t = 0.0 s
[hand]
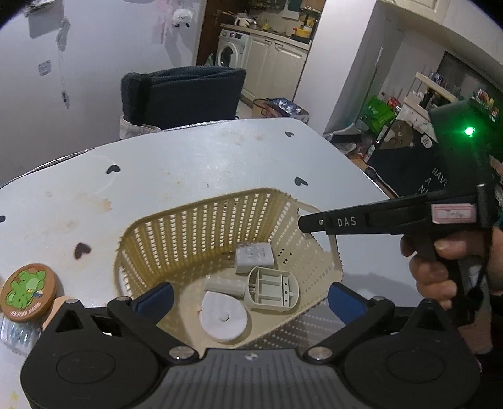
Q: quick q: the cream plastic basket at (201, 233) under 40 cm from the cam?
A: Yes
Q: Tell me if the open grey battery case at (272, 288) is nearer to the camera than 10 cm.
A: No
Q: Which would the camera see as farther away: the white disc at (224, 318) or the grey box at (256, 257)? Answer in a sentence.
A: I'd go with the grey box.
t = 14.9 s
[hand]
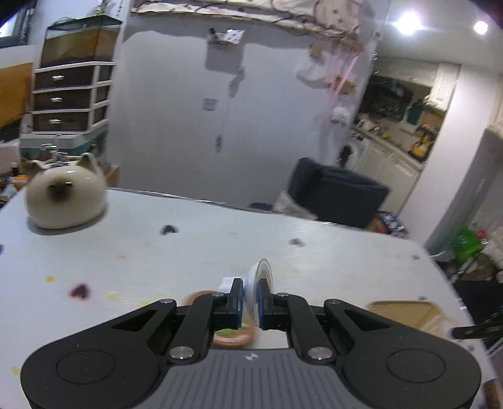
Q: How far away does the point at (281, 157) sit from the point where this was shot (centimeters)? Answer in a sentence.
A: It's 109.3 cm away.
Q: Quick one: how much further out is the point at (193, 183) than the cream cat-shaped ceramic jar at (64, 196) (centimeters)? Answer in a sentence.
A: My estimate is 82.9 cm.
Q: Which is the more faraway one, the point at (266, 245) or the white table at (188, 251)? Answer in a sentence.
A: The point at (266, 245) is further away.
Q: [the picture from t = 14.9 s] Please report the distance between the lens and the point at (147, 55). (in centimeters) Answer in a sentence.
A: Its depth is about 72.3 cm.
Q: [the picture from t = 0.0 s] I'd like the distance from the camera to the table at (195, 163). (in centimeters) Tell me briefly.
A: Around 41.6 cm.
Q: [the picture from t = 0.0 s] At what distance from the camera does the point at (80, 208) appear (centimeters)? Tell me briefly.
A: 30.1 cm or so.
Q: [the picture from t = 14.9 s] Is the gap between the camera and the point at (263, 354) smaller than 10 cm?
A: Yes
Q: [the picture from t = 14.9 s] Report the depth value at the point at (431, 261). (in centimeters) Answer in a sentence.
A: It's roughly 60.7 cm from the lens.
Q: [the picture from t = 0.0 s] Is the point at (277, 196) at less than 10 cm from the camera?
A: No
